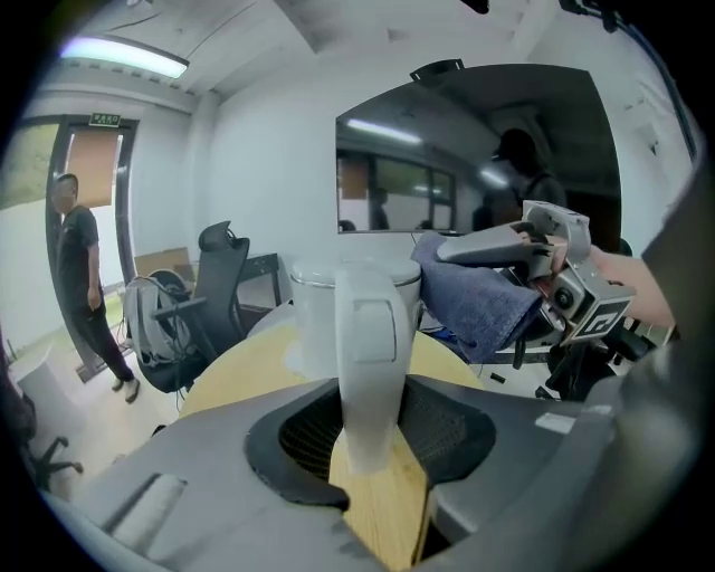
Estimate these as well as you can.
- i need the depth for the spot at pixel x=255, y=316
Answer in a sentence.
- The image puts the spot at pixel x=255, y=316 at a depth of 1238 mm.
- Depth reading at the spot at pixel x=257, y=202? Answer in a sentence.
- From the viewpoint of this photo, the spot at pixel x=257, y=202 is 1200 mm away.
- Now find how far the spot at pixel x=255, y=316 is from the cloth at pixel x=483, y=301. Answer in a sentence.
- Measured point to point, the cloth at pixel x=483, y=301 and the spot at pixel x=255, y=316 are 1503 mm apart.
- i need the depth for the cloth at pixel x=483, y=301
Answer in a sentence.
- From the look of it, the cloth at pixel x=483, y=301 is 92 mm from the camera.
- Checking: how far is the spot at pixel x=265, y=230 from my camera right now? Answer in a sentence.
- From the look of it, the spot at pixel x=265, y=230 is 1258 mm from the camera.
- I'd like to know how much farther the spot at pixel x=266, y=301 is than the spot at pixel x=503, y=241 from where the camera is. Answer in a sentence.
- The range offset of the spot at pixel x=266, y=301 beyond the spot at pixel x=503, y=241 is 1286 mm.
